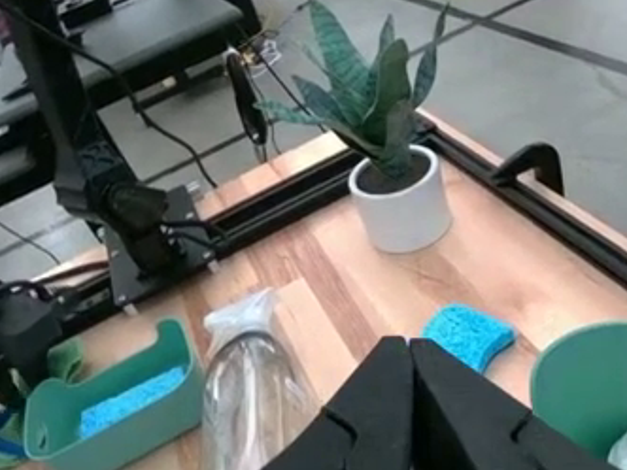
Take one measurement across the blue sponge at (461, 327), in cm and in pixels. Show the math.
Real size ≈ 6.2 cm
Edges: (439, 313), (499, 352)
Size in the image = √((499 − 439)² + (352 − 313)²) = 72 px
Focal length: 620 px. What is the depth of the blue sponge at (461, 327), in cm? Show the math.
Distance = focal length × real size ÷ size in the image = 620 × 6.2 ÷ 72 = 53.4 cm
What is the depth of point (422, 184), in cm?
60.5
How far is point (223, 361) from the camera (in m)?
0.508
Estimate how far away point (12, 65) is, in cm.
122.0
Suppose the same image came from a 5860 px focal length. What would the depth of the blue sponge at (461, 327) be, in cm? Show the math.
Distance = focal length × real size ÷ size in the image = 5860 × 6.2 ÷ 72 = 504.6 cm
